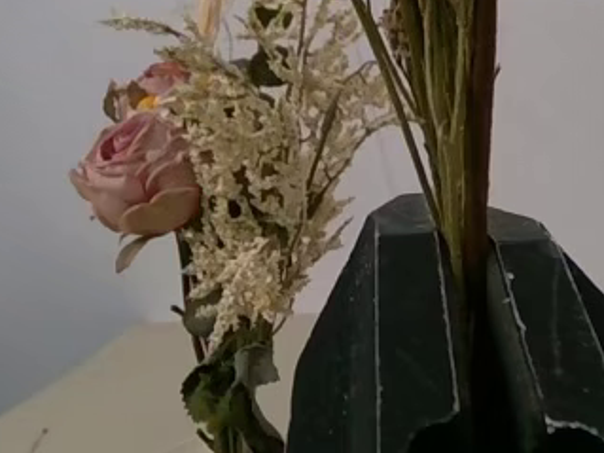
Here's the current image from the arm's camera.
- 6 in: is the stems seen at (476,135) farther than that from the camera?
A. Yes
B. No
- B
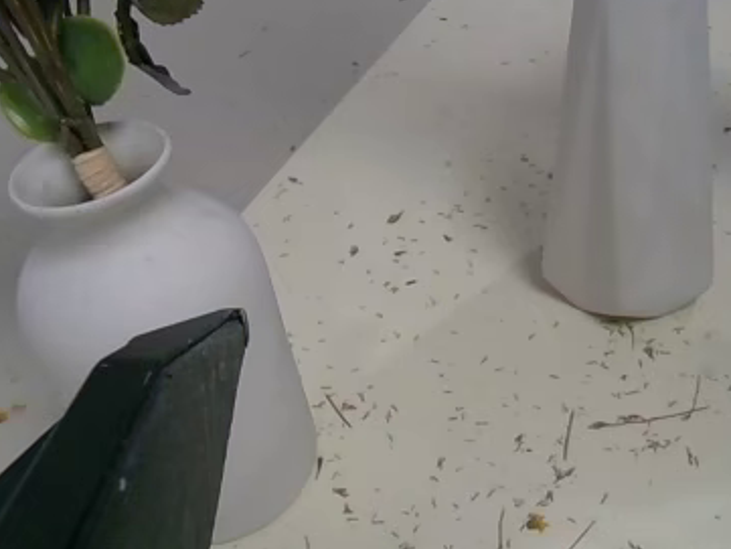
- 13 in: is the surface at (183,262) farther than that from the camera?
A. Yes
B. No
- B
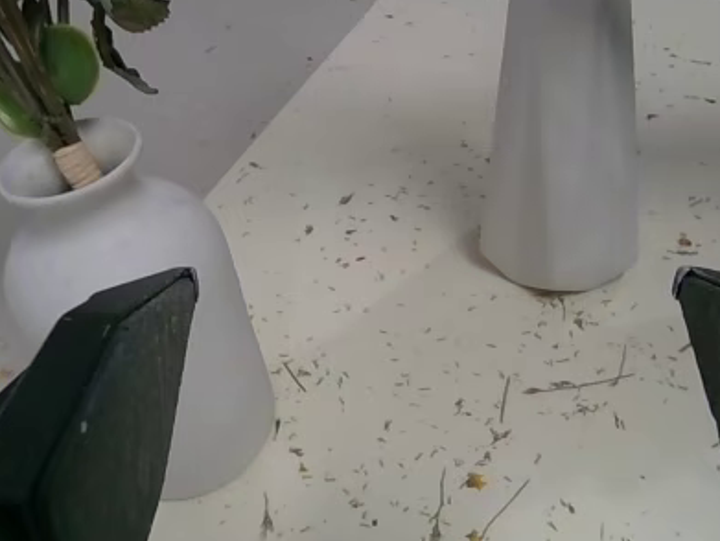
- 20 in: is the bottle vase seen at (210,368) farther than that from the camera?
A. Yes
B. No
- B
